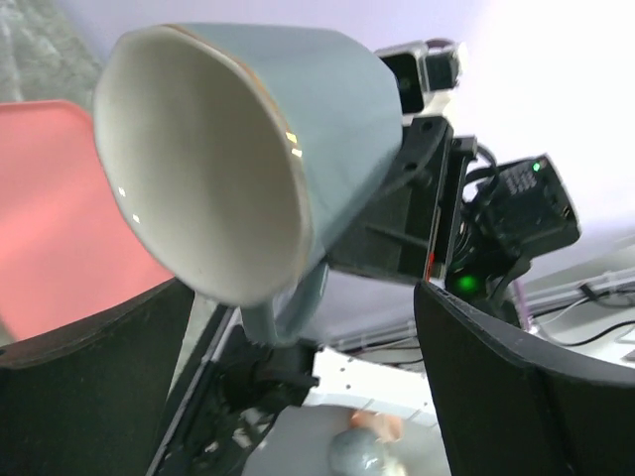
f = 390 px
If the camera turned toward the pink plastic tray seen at (73, 262) and badly overshot, from which edge of the view would the pink plastic tray seen at (73, 262) leave, right or left?
right
Someone facing the camera is told to glance toward the pink plastic tray seen at (73, 262). With 12 o'clock straight ahead, should they glance nearer 3 o'clock or 9 o'clock?
3 o'clock
